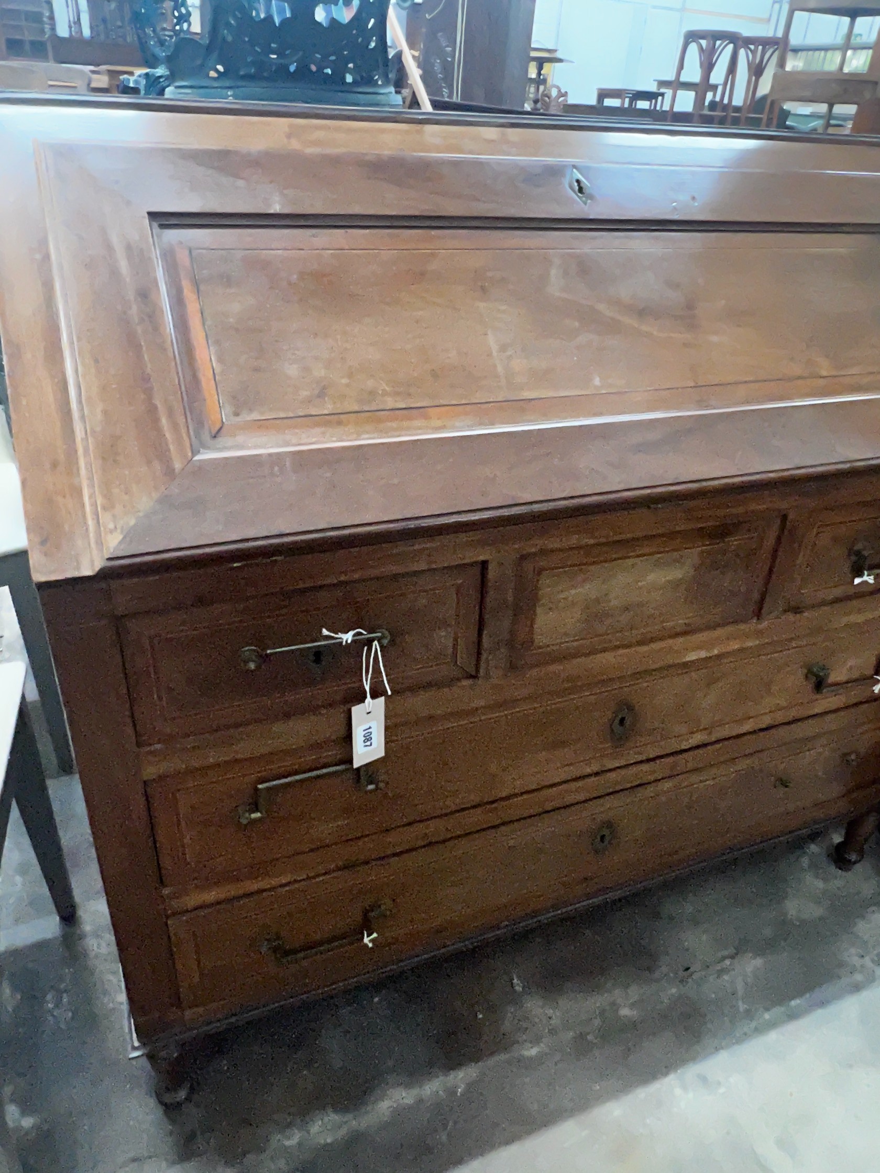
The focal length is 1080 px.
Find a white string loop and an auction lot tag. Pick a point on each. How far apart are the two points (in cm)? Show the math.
White string loop: at (364, 663), depth ≈ 81.9 cm
Auction lot tag: at (367, 732), depth ≈ 84.7 cm
Gap in the image plane ≈ 5.6 cm
Depth gap = 84.7 - 81.9 = 2.8 cm
Total distance = sqrt(gap in the image plane^2 + depth gap^2) = sqrt(5.6^2 + 2.8^2) = 6.3 cm
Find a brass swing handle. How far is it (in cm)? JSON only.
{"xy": [315, 646], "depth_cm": 78.8}
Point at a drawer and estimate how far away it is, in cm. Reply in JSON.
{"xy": [292, 683], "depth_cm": 80.6}
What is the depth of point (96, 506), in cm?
70.5
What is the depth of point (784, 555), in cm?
94.1
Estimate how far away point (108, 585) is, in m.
0.70
